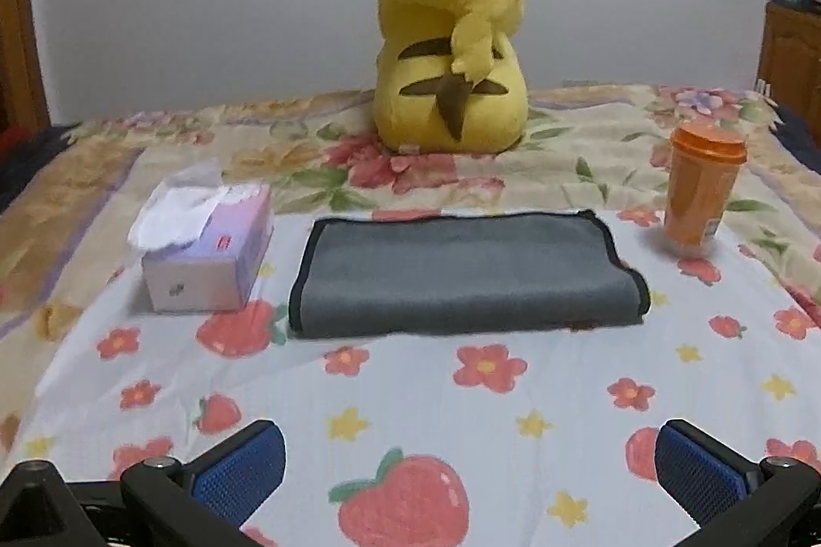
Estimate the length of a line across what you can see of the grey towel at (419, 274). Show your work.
Physical size ~ 29.7 cm
Endpoints: (297, 279), (628, 267)
Size in the image = sqrt((628 - 297)**2 + (279 - 267)**2) = 331 px
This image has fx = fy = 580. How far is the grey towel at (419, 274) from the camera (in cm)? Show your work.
Distance from the camera = focal length * physical size / size in the image = 580 * 29.7 / 331 = 52.0 cm
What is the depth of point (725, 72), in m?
1.83
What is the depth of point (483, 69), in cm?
73.8
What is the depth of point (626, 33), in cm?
172.5
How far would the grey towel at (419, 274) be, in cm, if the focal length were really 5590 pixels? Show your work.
Distance from the camera = focal length * physical size / size in the image = 5590 * 29.7 / 331 = 501.6 cm
